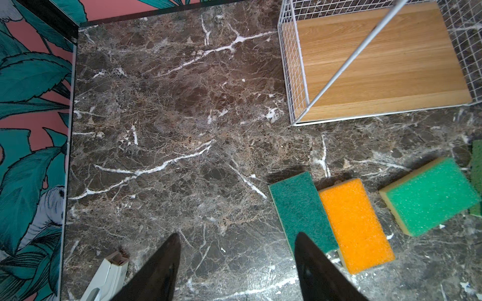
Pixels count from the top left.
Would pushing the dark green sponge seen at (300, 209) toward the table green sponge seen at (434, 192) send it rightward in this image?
yes
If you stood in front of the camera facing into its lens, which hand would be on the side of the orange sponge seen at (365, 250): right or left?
left
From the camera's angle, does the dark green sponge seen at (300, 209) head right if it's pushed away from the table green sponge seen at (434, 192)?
no
